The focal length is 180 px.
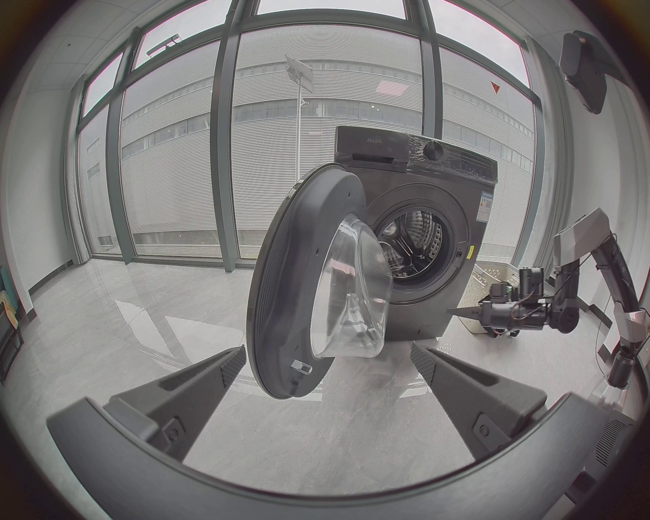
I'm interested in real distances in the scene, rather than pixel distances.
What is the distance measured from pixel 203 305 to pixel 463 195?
1379 mm

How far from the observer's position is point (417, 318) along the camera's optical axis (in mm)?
685

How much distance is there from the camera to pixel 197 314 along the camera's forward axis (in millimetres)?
849

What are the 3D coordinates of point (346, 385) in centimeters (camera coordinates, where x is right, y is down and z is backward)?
(8.4, 47.1, -57.0)

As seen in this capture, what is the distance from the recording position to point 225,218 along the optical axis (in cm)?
118.4

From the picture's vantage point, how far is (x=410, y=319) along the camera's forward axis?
68.9cm

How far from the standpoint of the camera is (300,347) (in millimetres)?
210

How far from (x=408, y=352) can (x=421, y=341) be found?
0.349 feet

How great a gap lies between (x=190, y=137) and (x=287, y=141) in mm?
811

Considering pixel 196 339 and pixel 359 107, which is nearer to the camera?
pixel 196 339

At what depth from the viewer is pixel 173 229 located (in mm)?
1317

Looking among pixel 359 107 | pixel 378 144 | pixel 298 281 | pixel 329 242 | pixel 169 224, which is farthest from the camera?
pixel 169 224

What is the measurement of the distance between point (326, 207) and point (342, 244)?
2.51 inches

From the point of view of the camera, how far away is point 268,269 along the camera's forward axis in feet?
0.538

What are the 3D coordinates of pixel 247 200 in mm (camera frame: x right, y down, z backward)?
(-584, -455, -1247)

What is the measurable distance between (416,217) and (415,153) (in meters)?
0.410

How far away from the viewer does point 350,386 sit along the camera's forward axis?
56.9 centimetres

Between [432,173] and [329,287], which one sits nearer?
[329,287]

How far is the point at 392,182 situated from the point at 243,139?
3.836ft

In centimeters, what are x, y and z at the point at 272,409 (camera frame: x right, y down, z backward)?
(-17.5, 50.8, -47.0)

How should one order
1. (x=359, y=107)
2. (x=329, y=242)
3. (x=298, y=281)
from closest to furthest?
(x=298, y=281), (x=329, y=242), (x=359, y=107)

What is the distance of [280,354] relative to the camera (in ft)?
0.582

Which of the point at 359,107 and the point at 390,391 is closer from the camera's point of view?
the point at 390,391
